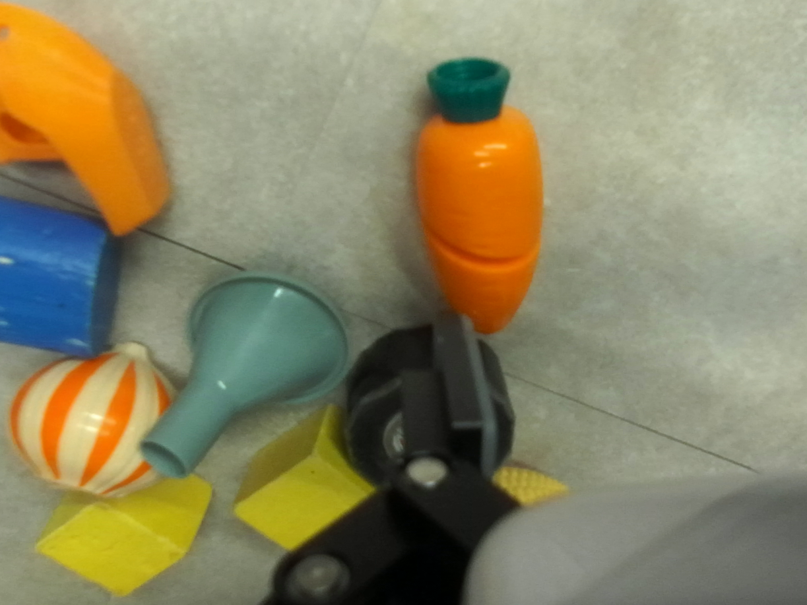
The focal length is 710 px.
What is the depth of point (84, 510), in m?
0.246
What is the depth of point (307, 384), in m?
0.238
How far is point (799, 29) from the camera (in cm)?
19.2
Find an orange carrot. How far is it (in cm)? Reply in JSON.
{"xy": [482, 202], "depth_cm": 18.3}
